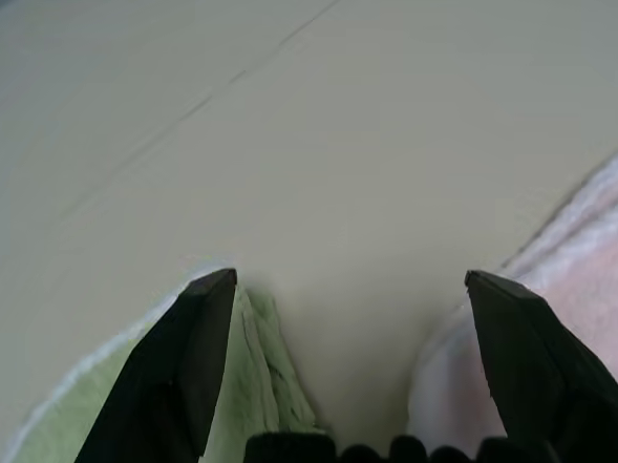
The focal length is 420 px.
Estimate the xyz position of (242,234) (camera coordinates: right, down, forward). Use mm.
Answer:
(-40, 2, 256)

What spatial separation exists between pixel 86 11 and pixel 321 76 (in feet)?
1.327

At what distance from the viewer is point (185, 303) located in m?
0.099

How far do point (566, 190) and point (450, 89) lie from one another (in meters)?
0.096

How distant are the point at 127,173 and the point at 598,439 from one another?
1.088ft

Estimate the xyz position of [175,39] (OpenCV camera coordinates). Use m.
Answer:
(-0.130, -0.187, 0.411)

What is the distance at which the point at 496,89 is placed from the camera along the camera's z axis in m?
0.244

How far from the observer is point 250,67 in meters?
0.343

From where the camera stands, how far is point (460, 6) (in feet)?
0.954

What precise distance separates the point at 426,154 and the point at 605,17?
0.133m

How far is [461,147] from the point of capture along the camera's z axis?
23.3 cm

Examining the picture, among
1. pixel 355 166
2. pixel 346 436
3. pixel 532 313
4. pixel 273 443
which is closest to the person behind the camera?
pixel 273 443

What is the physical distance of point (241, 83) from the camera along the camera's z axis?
0.335 m

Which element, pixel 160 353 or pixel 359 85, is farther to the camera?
pixel 359 85

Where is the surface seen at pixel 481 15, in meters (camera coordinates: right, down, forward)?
(0.115, -0.144, 0.279)

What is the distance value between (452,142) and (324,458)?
21.1cm

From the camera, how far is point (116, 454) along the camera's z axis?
64 mm

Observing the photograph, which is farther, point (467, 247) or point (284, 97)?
point (284, 97)

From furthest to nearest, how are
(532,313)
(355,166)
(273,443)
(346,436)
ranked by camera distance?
(355,166)
(346,436)
(532,313)
(273,443)

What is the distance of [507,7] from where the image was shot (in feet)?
0.901

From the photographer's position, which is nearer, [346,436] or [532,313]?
[532,313]

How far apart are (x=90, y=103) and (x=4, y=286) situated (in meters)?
0.191

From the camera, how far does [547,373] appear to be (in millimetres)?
79
